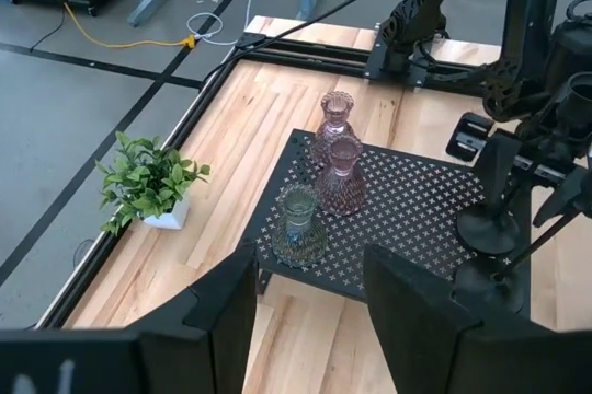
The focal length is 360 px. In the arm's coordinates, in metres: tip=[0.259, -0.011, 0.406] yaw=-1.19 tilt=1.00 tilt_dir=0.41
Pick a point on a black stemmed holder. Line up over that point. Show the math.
Black stemmed holder: at (486, 226)
Where the gripper would land: below the image
Offset right in the image ≈ 0.219 m
Offset up in the image ≈ 0.174 m
Image right, in the arm's axes = (cos(yaw), sin(yaw)) = (cos(-1.19), sin(-1.19)) = (0.372, -0.928)
Image up, in the arm's axes = (-sin(yaw), cos(yaw)) = (0.928, 0.372)
Move = offset right × image right + offset up × image up = 0.219 × (0.372, -0.928) + 0.174 × (0.928, 0.372) = (0.243, -0.139) m
New position = tip + move = (0.259, -0.011) + (0.243, -0.139) = (0.502, -0.150) m
Distance to move = √(0.243² + (-0.139)²) = 0.280 m
Lined up before moving (within 0.02 m)? 0.280 ≥ 0.02, so no
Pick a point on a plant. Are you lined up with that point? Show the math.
Plant: at (149, 176)
Where the gripper would land: below the image
Offset right in the image ≈ -0.210 m
Offset up in the image ≈ 0.281 m
Image right, in the arm's axes = (cos(yaw), sin(yaw)) = (cos(-1.19), sin(-1.19)) = (0.372, -0.928)
Image up, in the arm's axes = (-sin(yaw), cos(yaw)) = (0.928, 0.372)
Move = offset right × image right + offset up × image up = -0.210 × (0.372, -0.928) + 0.281 × (0.928, 0.372) = (0.183, 0.299) m
New position = tip + move = (0.259, -0.011) + (0.183, 0.299) = (0.442, 0.288) m
Distance to move = √(0.183² + 0.299²) = 0.351 m
Lined up (within 0.02 m)? 0.351 ≥ 0.02, so no
